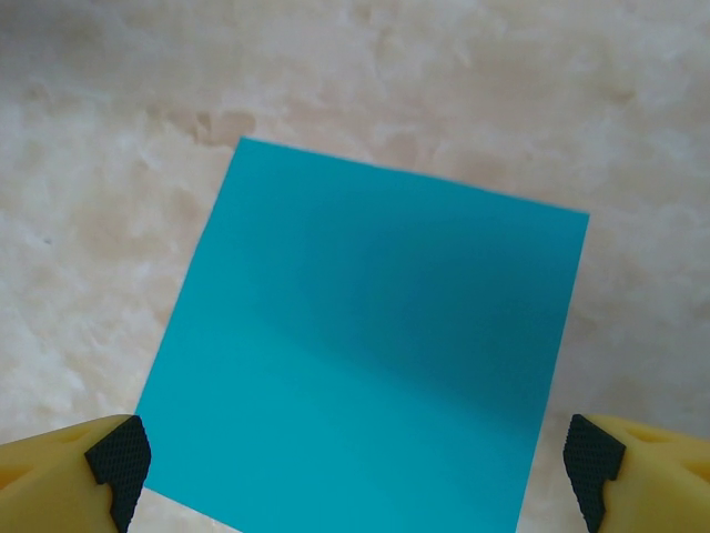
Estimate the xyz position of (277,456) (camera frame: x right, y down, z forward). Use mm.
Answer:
(-38, 91, 213)

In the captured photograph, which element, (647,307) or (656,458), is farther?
(647,307)

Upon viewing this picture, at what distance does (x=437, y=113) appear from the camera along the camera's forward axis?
0.240 meters

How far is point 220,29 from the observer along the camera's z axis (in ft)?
0.915

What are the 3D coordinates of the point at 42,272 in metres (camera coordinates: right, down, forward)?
(-0.189, 0.001, 0.261)

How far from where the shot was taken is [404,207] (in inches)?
9.09

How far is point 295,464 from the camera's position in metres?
0.211

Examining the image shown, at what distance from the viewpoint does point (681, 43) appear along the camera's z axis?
0.225 meters

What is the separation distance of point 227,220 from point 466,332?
143 millimetres

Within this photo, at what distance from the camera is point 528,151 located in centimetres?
22.6

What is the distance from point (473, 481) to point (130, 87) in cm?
30.5

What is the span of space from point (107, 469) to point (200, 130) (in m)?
0.226

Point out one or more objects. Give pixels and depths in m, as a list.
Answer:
- sheet (366, 344): 0.218 m

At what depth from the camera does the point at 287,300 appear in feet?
0.756

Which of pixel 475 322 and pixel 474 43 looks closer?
pixel 475 322

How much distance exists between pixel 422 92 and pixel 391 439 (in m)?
0.185

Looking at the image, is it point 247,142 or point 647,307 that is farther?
point 247,142

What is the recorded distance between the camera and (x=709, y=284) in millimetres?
198
